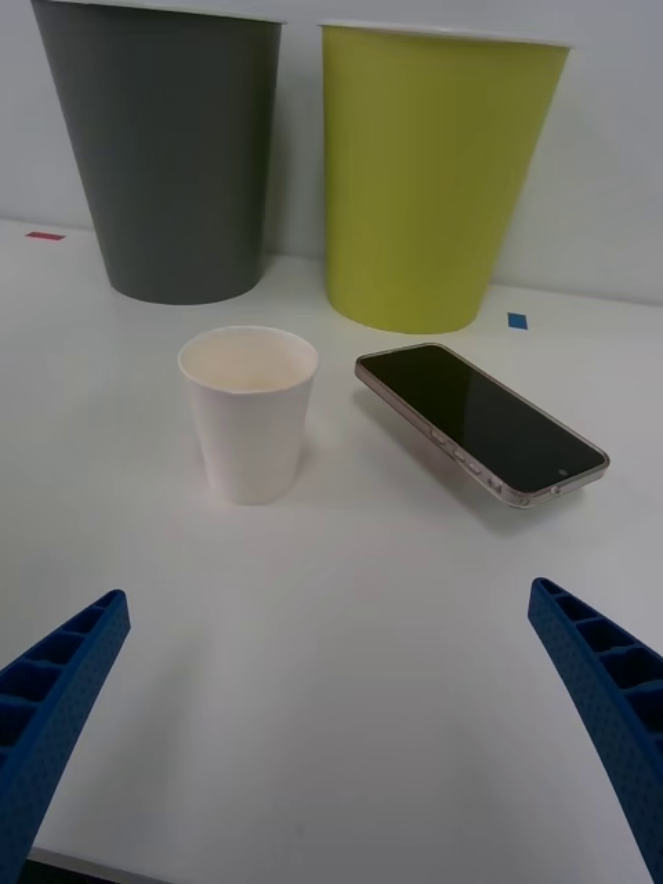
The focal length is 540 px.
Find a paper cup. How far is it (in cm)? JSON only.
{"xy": [249, 404], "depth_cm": 25.7}
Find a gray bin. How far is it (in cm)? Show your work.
Position in the image: (171, 142)
Opposite edges: (134, 297), (157, 9)
Span in the image = √((157 − 134)² + (297 − 9)²) = 289 px
Actual span ≈ 23.1 cm
Depth = focal length × actual span ÷ span in the image = 540 × 23.1 ÷ 289 = 43.2 cm
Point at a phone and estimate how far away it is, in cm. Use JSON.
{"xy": [514, 449], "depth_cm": 31.0}
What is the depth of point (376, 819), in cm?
18.8
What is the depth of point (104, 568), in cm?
26.7
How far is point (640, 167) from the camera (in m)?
0.549
